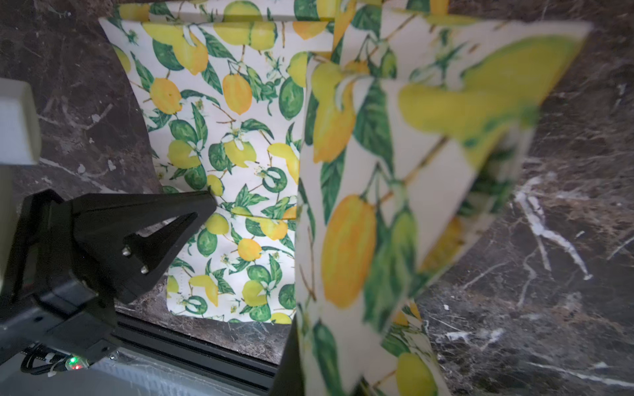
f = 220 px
which is nearer, the point at <155, 30> or the point at <484, 318> Answer: The point at <155, 30>.
Estimate how far from the lens the point at <461, 277> is. Answer: 175 millimeters.
Which sits in front relative to the camera, the point at <309, 364> or the point at <515, 346>? Answer: The point at <309, 364>.
